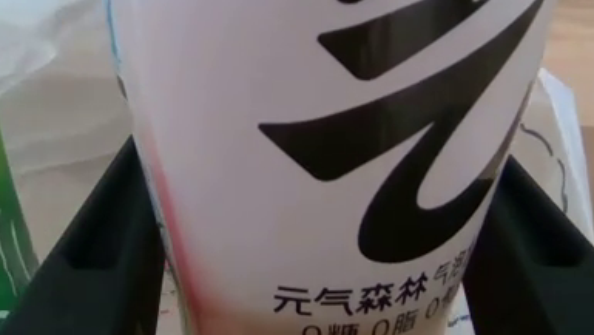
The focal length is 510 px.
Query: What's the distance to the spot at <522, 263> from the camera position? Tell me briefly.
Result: Estimated at 8.4 cm.
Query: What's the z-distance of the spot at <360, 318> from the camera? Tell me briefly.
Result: About 8.0 cm from the camera.
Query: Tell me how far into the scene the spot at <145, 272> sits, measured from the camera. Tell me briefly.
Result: Estimated at 8.6 cm.
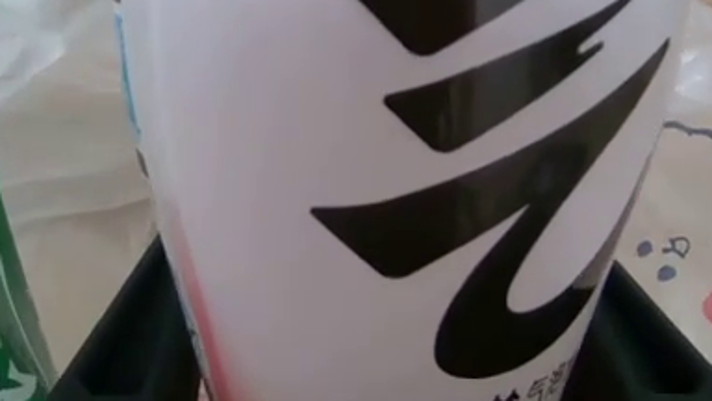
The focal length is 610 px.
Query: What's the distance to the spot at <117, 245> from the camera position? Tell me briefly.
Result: Estimated at 28.3 cm.
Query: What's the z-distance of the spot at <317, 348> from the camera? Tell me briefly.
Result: About 6.8 cm from the camera.
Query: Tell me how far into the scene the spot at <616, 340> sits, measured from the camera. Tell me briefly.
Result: Estimated at 9.0 cm.
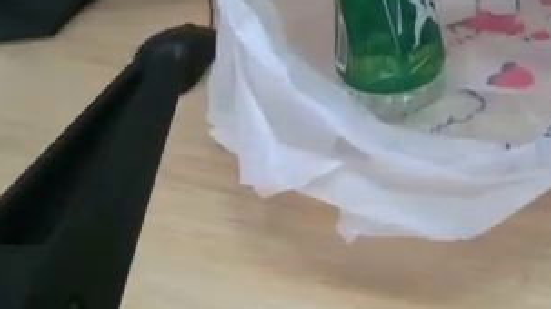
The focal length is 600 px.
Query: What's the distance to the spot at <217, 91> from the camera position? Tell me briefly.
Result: Estimated at 37.6 cm.
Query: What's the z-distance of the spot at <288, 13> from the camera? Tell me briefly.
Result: About 36.6 cm from the camera.
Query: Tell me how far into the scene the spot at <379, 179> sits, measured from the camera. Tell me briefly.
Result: Estimated at 26.7 cm.
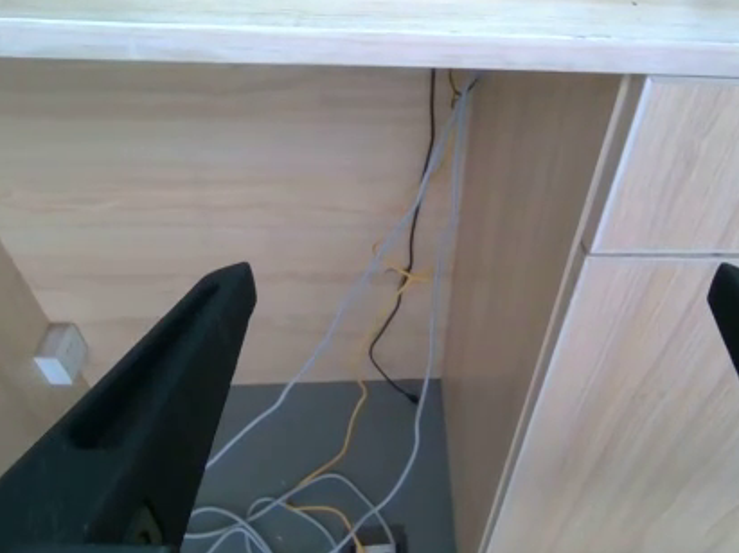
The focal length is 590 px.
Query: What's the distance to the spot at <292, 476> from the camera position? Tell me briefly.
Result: Estimated at 113.0 cm.
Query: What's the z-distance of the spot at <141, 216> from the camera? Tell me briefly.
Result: About 98.8 cm from the camera.
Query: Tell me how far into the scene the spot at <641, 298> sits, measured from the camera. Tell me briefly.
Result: Estimated at 44.2 cm.
